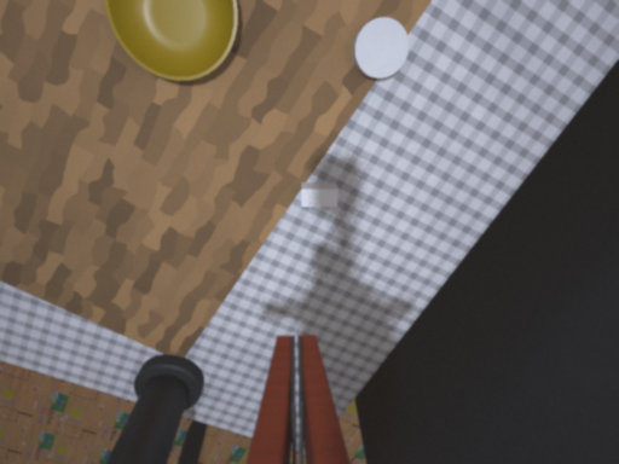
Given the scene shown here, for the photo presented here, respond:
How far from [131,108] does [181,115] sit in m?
0.049

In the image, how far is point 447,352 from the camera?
1.812 feet

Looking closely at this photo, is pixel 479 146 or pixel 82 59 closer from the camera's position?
pixel 82 59

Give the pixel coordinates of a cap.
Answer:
(381, 47)

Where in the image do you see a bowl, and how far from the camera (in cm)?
(174, 34), 31.5 cm

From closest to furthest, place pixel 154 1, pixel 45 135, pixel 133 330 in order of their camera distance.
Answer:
pixel 154 1, pixel 45 135, pixel 133 330

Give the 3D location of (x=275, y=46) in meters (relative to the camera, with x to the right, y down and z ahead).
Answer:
(-0.032, -0.174, 0.325)

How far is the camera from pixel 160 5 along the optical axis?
30.5cm

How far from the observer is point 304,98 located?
34.4cm

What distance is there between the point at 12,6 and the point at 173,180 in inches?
7.73

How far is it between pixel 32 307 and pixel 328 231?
0.382m

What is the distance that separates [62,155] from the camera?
0.358 meters

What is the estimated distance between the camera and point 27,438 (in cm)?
144.6

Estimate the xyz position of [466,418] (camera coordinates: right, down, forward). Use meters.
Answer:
(0.213, 0.254, 0.469)

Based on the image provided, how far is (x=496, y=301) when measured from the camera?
19.96 inches

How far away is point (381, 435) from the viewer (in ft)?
2.013

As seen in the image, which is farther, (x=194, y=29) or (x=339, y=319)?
(x=339, y=319)

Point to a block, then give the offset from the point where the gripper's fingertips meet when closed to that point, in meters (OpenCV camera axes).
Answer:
(319, 193), offset (0.015, -0.082, 0.249)

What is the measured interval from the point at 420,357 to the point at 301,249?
345 millimetres

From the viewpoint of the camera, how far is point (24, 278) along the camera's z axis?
0.414 m
